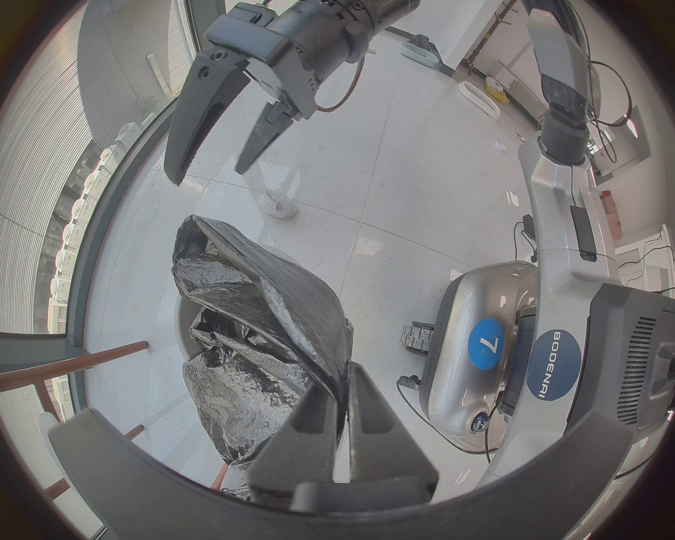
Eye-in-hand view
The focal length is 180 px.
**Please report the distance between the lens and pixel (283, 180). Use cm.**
50.9 centimeters

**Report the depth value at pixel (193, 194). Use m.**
0.453 meters

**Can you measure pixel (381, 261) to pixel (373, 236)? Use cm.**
7.8 centimeters

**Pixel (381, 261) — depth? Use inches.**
20.6 inches

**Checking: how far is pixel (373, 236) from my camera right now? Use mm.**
530 millimeters

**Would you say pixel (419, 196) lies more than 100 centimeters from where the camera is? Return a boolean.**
false

